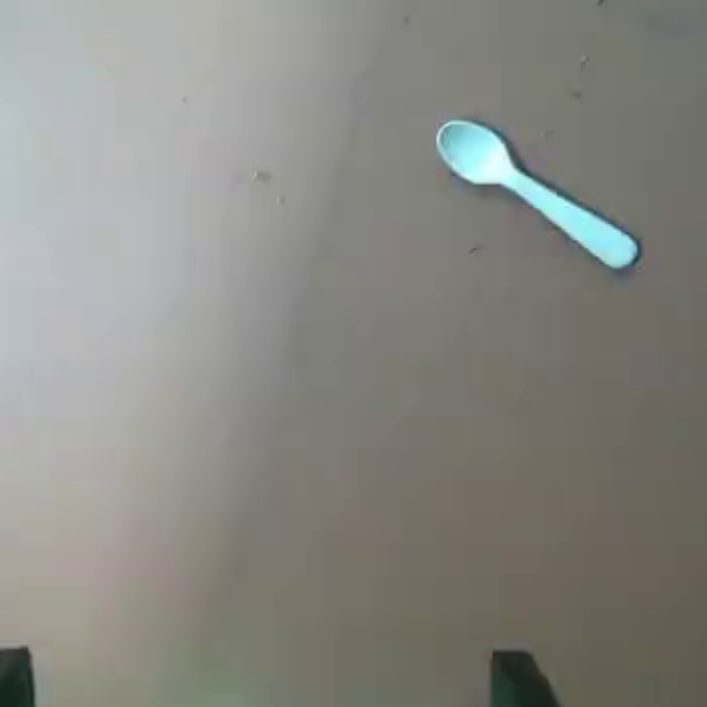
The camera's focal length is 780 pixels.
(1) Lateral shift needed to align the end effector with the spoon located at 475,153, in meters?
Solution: 0.116 meters to the right
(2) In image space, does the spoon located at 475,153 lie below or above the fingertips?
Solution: Above
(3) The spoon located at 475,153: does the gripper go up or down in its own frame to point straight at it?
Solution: Up
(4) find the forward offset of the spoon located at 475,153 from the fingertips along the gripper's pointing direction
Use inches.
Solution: Approx. 15.0 inches
